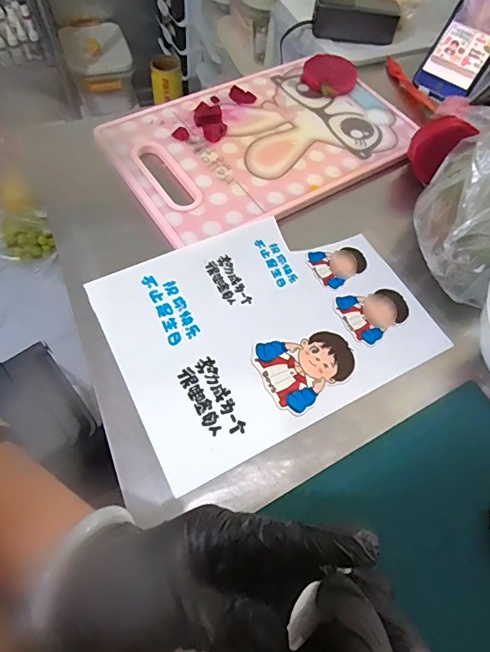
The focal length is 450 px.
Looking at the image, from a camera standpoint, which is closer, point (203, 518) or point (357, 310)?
point (203, 518)

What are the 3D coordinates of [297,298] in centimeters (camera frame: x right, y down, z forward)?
(5.2, -2.8, 44.5)

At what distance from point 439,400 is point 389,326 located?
0.082m

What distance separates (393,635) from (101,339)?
0.317 metres

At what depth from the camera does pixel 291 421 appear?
0.387 metres

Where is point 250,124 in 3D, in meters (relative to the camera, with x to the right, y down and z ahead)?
(0.007, -0.252, 0.546)

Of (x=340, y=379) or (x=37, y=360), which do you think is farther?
(x=37, y=360)

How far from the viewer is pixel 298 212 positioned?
0.504 meters

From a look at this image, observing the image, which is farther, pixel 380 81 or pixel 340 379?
pixel 380 81

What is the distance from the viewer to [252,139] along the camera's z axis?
533mm

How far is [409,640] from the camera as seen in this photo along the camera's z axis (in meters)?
0.191

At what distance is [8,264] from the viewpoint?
1.254 m

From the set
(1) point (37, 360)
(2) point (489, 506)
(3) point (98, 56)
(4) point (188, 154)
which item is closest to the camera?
(2) point (489, 506)

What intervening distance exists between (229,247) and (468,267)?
0.731ft

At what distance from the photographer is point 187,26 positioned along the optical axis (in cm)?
126.7

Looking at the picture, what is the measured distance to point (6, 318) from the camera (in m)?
1.276

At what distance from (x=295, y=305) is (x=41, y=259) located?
1047 millimetres

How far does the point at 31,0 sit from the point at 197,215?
1114 mm

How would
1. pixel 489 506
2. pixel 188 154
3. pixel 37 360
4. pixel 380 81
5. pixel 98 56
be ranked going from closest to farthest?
pixel 489 506, pixel 188 154, pixel 380 81, pixel 37 360, pixel 98 56

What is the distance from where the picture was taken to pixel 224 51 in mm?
1058

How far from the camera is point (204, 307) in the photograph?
1.418ft

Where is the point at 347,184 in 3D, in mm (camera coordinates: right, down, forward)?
(120, -165, 511)

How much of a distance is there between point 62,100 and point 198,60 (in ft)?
1.429
